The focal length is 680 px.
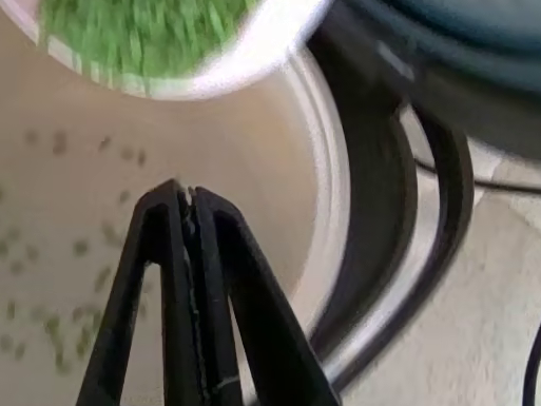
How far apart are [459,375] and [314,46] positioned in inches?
9.73

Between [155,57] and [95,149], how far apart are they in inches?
7.37

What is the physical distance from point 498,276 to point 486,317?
29mm

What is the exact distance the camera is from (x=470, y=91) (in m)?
0.25

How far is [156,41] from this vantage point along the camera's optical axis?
0.690ft

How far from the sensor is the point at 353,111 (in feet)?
1.01

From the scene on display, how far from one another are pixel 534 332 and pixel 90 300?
0.29 meters

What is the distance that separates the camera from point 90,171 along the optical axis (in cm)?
38.1

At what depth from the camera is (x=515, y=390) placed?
1.500ft

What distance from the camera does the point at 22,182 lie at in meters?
0.37

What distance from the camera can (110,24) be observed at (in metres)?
0.21

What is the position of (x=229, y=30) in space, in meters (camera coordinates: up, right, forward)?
(0.053, -0.014, 0.214)

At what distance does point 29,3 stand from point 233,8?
0.206 feet

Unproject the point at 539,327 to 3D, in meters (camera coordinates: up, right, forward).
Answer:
(-0.080, 0.166, 0.473)

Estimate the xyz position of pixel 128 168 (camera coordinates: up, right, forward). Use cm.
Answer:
(2.0, -8.2, 38.5)

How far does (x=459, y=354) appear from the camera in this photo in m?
0.46

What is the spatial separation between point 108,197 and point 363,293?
16.1 cm

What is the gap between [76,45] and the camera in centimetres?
20.7
